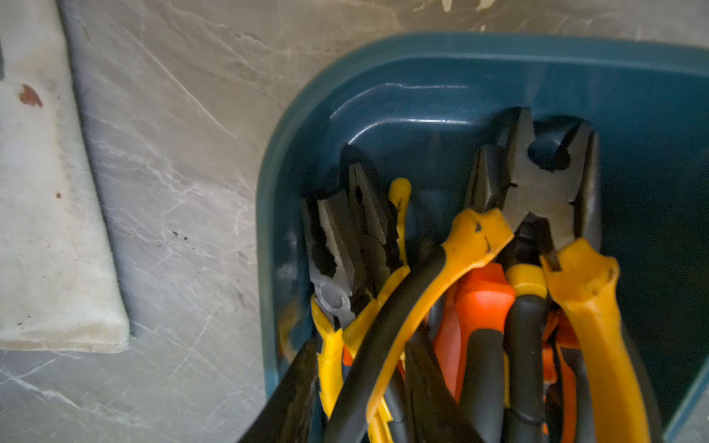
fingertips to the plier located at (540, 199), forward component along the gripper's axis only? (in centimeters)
3.4 centimeters.

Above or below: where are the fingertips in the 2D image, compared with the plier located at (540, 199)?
Below.

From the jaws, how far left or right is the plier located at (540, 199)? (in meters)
Right: 0.078 meters.

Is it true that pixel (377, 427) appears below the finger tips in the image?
Yes.

